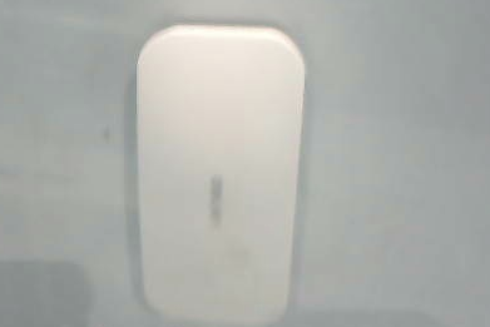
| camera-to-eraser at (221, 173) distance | 0.241 m |
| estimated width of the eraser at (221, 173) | 0.070 m |
